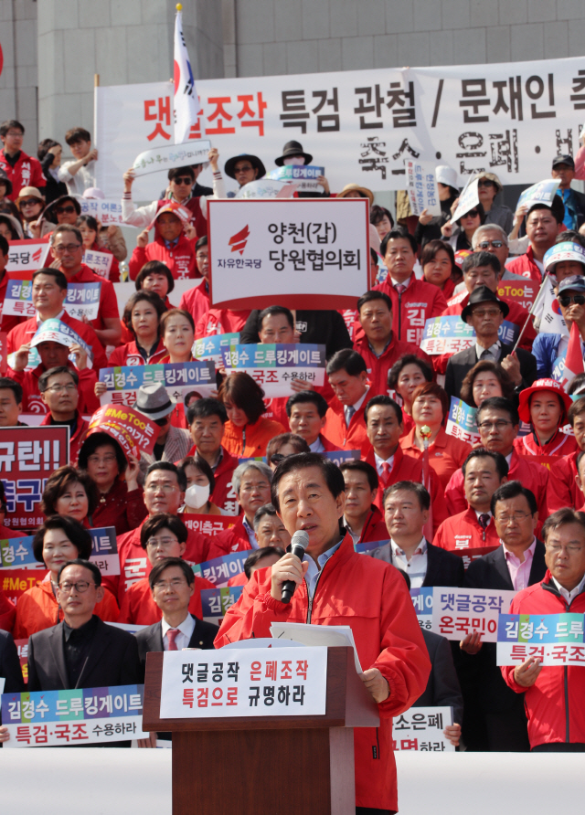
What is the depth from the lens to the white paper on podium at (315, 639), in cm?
513.4
